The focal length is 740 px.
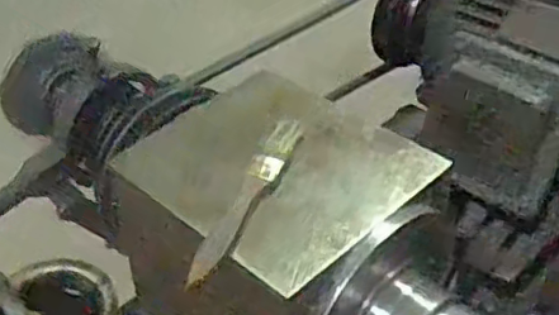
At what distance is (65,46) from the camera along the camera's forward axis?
65.7cm

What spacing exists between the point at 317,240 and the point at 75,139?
0.279 metres

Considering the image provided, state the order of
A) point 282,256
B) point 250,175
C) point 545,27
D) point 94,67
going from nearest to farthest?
point 282,256 < point 250,175 < point 94,67 < point 545,27

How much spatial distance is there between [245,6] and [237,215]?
4.459 ft

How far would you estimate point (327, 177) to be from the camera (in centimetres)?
51.1

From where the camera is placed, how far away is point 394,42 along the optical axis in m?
0.830

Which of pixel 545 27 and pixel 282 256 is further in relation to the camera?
pixel 545 27

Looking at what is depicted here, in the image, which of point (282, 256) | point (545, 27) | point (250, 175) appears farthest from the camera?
point (545, 27)

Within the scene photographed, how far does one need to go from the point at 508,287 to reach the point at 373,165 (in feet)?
0.907

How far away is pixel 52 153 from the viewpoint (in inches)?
24.64

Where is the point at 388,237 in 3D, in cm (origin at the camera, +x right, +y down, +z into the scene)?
(6.5, 4.8, 45.5)

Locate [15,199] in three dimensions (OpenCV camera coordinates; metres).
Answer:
(-0.223, 0.036, 0.613)

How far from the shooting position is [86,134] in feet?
2.104

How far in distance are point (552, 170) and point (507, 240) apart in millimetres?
90

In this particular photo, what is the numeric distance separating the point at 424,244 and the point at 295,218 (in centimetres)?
26.8

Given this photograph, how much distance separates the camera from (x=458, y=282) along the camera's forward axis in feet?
2.345

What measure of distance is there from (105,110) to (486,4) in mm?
378

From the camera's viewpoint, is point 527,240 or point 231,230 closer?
point 231,230

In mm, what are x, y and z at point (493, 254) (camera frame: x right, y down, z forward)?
(198, 91, 715)

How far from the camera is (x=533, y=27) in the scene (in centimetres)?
70.6

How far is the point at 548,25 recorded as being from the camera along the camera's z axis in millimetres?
703

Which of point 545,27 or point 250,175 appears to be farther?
point 545,27

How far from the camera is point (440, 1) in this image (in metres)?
0.796
